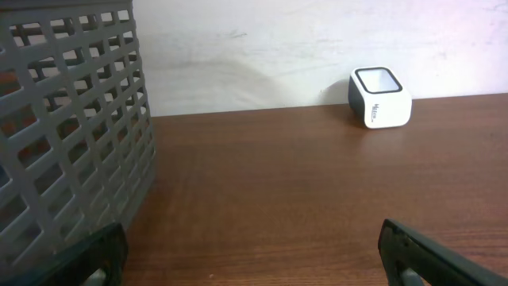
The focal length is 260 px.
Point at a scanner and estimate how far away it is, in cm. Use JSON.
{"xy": [379, 97], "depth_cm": 48.1}
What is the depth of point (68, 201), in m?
0.209
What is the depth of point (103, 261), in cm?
8.1
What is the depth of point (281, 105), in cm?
63.5
